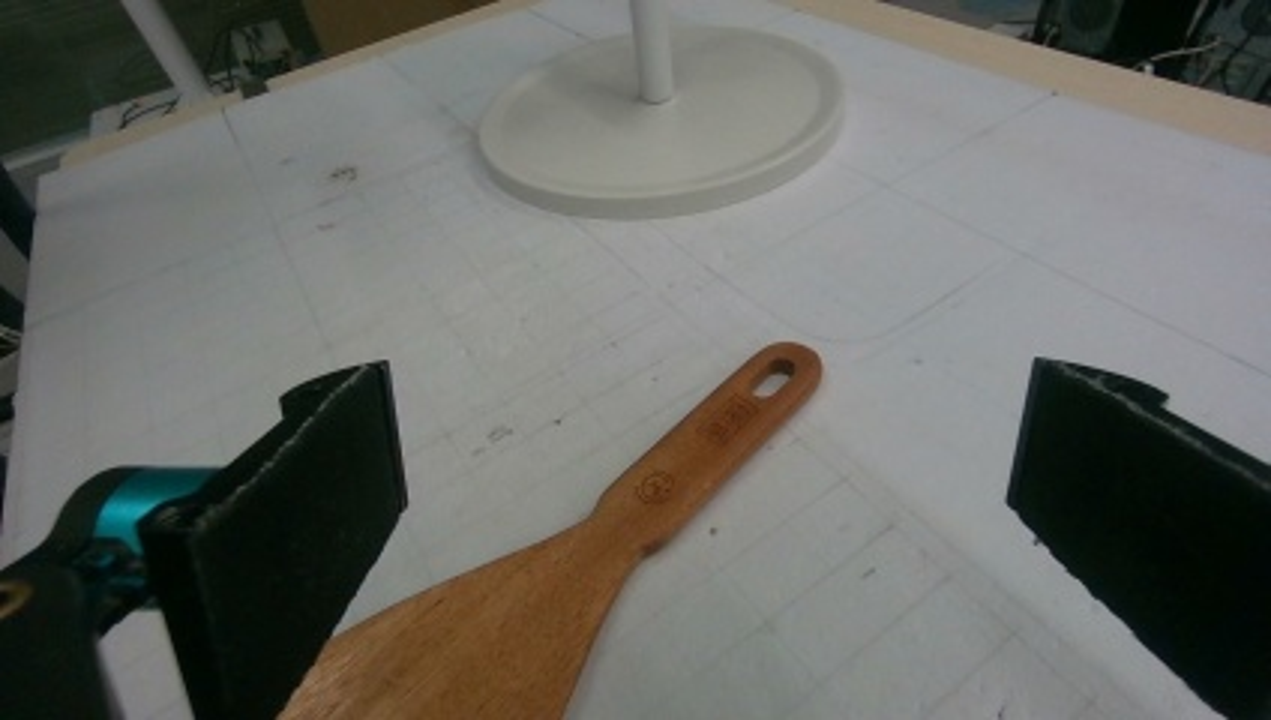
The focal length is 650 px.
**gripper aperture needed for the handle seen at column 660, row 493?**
0.023 m

